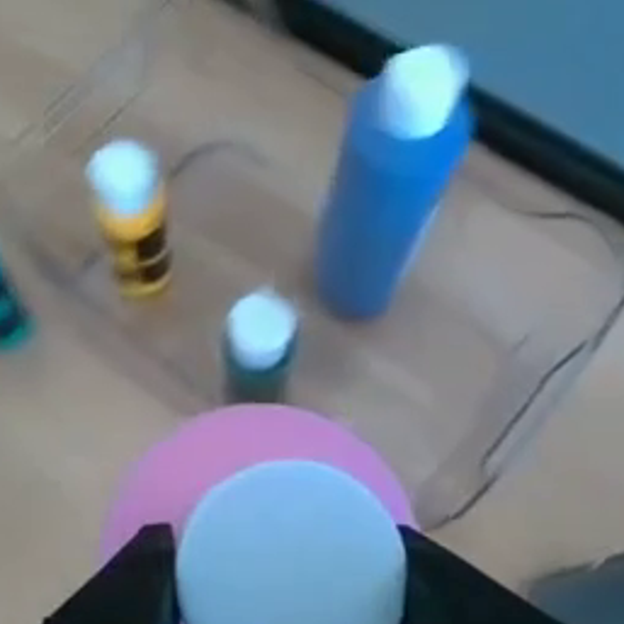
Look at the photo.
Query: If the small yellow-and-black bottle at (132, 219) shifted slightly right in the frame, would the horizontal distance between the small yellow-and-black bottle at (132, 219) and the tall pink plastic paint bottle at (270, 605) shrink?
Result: yes
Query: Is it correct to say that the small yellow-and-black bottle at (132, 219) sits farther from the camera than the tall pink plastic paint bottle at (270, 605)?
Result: yes
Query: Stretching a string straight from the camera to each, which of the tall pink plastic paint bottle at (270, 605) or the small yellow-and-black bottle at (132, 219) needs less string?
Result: the tall pink plastic paint bottle
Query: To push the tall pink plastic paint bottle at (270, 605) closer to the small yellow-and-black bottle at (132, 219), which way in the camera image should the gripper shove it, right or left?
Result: left
